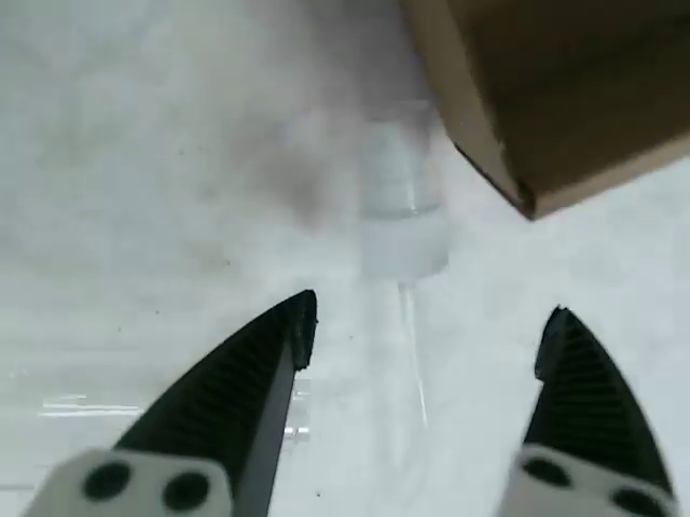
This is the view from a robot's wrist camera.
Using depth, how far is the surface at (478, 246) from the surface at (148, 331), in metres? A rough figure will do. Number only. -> 0.11
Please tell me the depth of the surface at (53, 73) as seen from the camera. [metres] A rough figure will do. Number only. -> 0.13
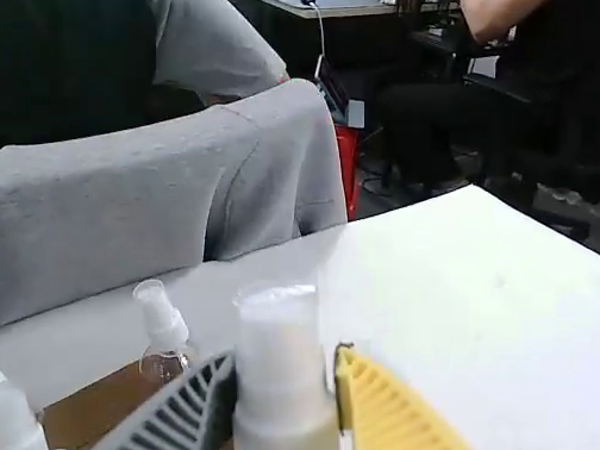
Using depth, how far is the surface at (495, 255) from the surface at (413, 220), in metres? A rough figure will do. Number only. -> 0.11
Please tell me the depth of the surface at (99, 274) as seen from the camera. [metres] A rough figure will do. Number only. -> 0.48
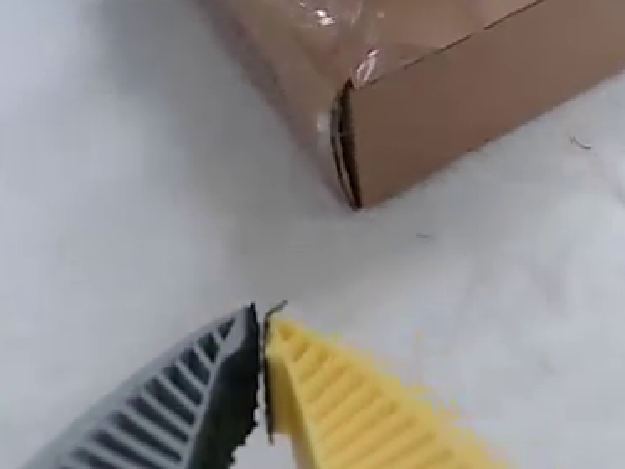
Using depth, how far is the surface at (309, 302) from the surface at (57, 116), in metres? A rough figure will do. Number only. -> 0.11
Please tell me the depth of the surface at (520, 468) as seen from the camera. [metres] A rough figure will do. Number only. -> 0.18
